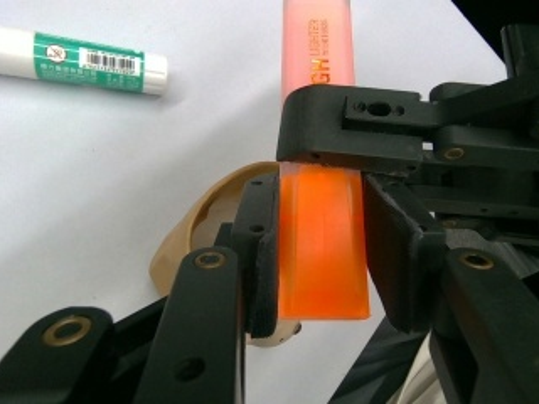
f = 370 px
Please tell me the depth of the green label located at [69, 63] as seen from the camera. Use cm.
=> 20.4 centimetres
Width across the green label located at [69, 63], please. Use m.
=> 0.023 metres
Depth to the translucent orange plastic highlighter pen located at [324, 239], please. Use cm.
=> 9.3 centimetres
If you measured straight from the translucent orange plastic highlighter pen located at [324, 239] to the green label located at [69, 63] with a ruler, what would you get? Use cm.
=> 19.6 centimetres
